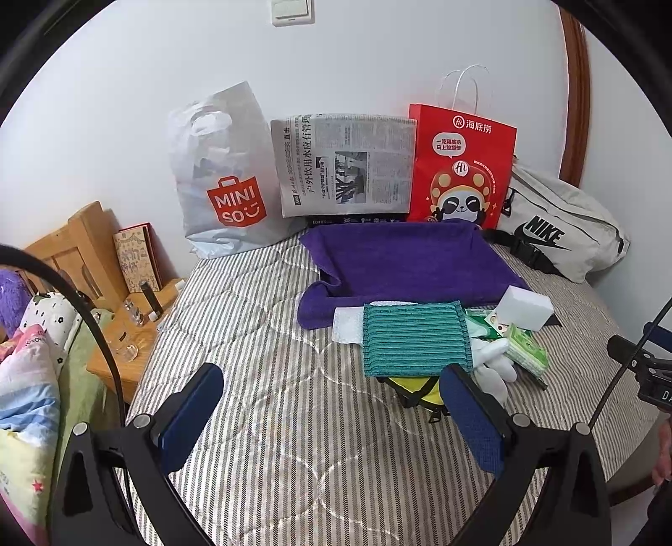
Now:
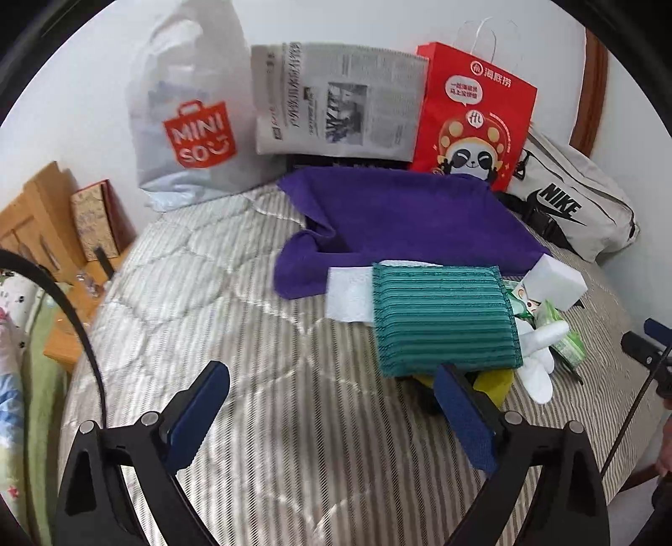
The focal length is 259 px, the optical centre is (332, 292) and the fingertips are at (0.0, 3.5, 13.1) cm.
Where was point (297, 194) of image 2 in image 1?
[314, 249]
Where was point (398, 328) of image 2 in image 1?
[378, 346]
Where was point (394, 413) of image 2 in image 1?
[377, 404]
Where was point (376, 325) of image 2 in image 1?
[363, 345]
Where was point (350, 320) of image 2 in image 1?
[348, 342]
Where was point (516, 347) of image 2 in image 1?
[468, 359]
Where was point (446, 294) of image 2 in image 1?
[414, 323]
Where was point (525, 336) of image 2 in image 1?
[476, 351]
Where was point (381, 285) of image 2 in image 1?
[369, 319]
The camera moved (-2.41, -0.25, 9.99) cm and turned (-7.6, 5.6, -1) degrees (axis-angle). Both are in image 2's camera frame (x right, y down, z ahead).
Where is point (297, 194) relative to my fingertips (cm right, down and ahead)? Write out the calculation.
Match in image 1: (314, 249)
Lens distortion: too large to triangulate
Depth by eye ≈ 30.6 cm
Right of the camera ≈ -4.3 cm
Down from the camera ≈ -12.3 cm
From the fingertips = (right, down, depth) - fingertips = (-4.3, -12.3, 30.6) - (0.0, 3.5, 13.1) = (-4.3, -15.8, 17.5) cm
Between the fingers? no
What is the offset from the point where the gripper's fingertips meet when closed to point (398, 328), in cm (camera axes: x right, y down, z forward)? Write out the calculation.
Match in image 1: (378, 346)
Lens distortion: small
Corrected for the turn = (378, 346) rotated by (7.6, -5.6, 1) degrees = (351, 311)
Parallax in x = 351 - 398 = -47 px
Pixels from centre = 351 - 332 = 19 px
Depth = (focal length · move right - pixels from centre · move ahead) / parallax = (259 · (-2.41) - 19 · 9.99) / (-47) = (-624.19 - 189.81) / (-47) = -814 / (-47) = 17.3 cm
Right of the camera ≈ 4.6 cm
Down from the camera ≈ 2.5 cm
From the fingertips = (right, down, depth) - fingertips = (4.6, 2.5, 17.3) - (0.0, 3.5, 13.1) = (4.6, -1.0, 4.2) cm
Between the fingers? no
